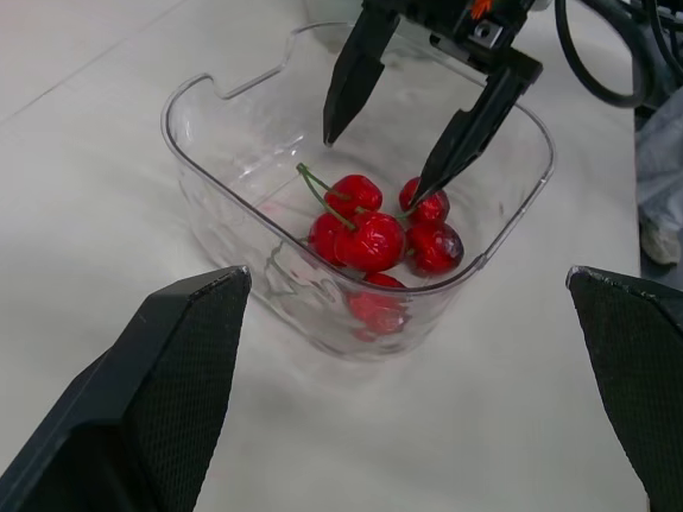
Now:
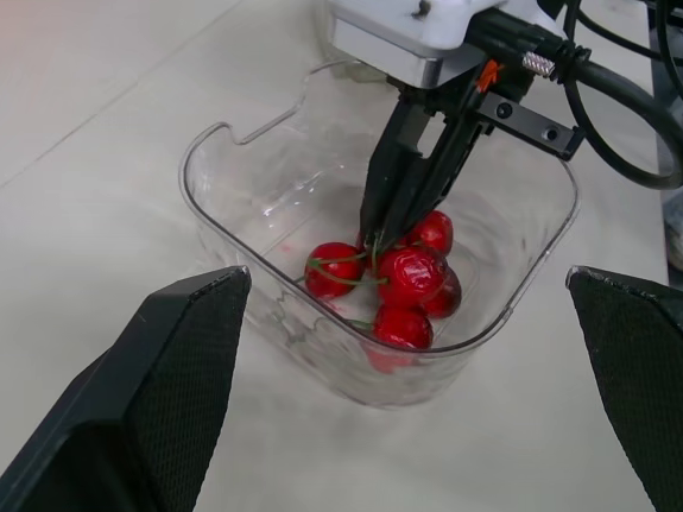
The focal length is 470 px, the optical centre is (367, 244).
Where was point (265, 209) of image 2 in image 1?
[247, 169]
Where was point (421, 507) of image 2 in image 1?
[395, 451]
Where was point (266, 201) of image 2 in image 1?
[247, 162]
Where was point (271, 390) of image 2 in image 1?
[250, 339]
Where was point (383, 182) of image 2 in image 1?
moved
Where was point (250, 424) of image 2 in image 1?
hidden
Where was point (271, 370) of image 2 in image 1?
[250, 320]
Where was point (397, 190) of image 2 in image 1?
moved
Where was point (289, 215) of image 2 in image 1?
[271, 177]
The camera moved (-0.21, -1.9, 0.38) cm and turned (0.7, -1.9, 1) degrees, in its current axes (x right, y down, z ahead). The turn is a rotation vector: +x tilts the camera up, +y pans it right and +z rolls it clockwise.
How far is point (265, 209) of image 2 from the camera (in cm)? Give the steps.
Same point in image 1: (247, 169)
Lens distortion: small
With the camera's turn undone = (247, 169) rotated by (-0.7, 1.9, -1) degrees = (262, 177)
Disparity in y = 177 - 209 = -32 px
Pixels from centre = 177 - 244 = -67 px
Depth = (focal length × move down - pixels from centre × move ahead) / disparity = (470 × (-1.9) - (-67) × 0.38) / (-32) = (-893 - (-25.46)) / (-32) = -867.54 / (-32) = 27.1 cm
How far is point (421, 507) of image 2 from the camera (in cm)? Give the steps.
Same point in image 1: (395, 451)
Lens distortion: small
With the camera's turn undone = (395, 451) rotated by (-0.7, 1.9, -1) degrees = (415, 458)
Disparity in y = 458 - 507 = -49 px
Pixels from centre = 458 - 244 = 214 px
Depth = (focal length × move down - pixels from centre × move ahead) / disparity = (470 × (-1.9) - 214 × 0.38) / (-49) = (-893 - 81.32) / (-49) = -974.32 / (-49) = 19.9 cm
